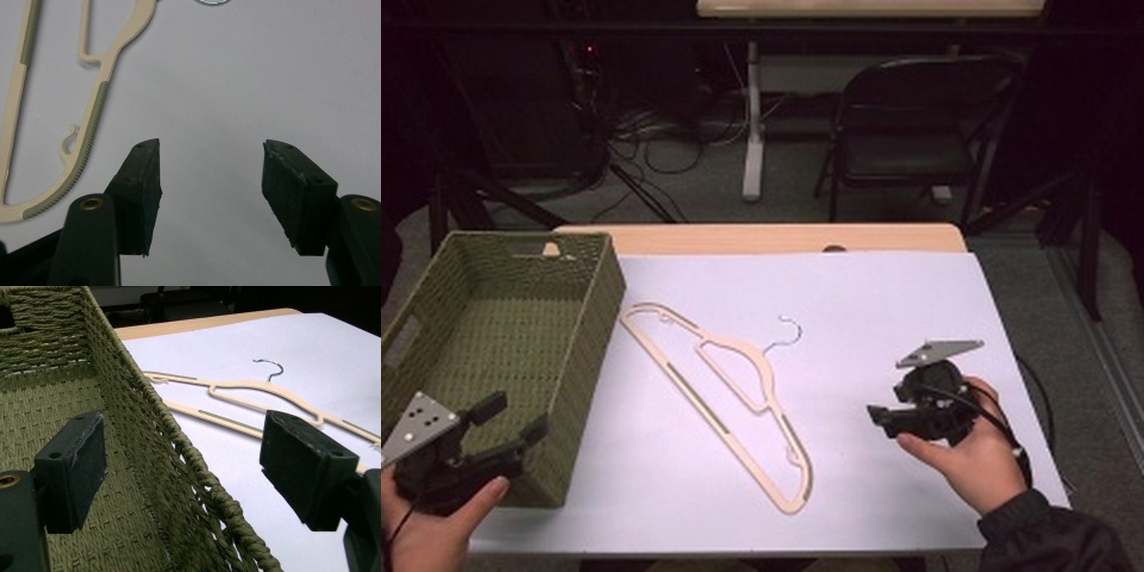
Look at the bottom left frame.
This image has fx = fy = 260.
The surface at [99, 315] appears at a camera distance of 25.2 centimetres.
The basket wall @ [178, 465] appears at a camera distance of 14.9 centimetres.
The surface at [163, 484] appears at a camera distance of 17.8 centimetres.
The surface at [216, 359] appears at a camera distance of 45.3 centimetres.
